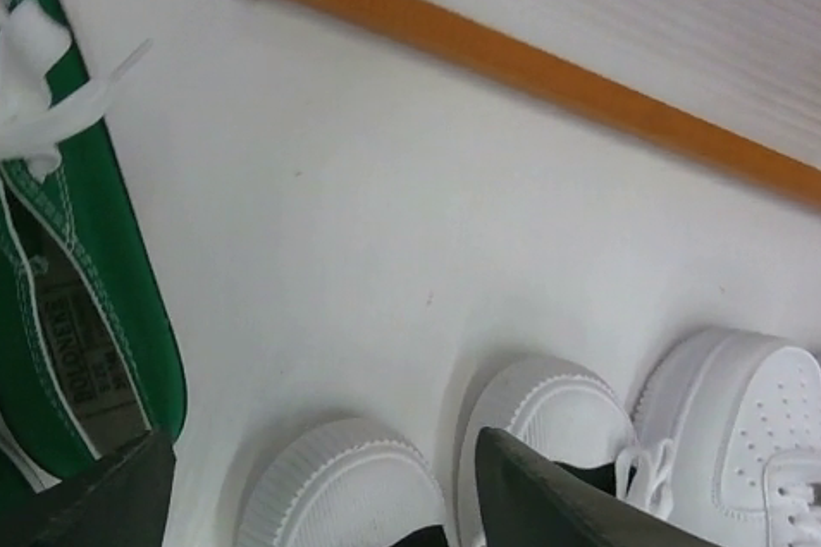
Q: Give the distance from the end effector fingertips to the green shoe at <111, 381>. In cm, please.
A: Approximately 13.1 cm
